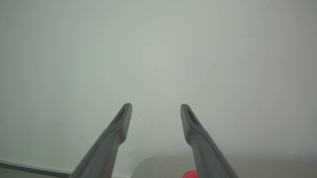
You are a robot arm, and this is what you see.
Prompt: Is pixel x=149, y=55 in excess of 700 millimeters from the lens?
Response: no

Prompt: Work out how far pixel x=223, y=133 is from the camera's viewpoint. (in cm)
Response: 39.9 centimeters

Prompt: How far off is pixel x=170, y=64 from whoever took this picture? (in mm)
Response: 395 millimeters

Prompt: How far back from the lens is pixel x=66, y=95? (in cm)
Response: 43.9 centimeters

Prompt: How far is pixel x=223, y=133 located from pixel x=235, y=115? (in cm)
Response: 7.1 centimeters

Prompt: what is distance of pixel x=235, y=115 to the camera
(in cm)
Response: 38.5 centimeters

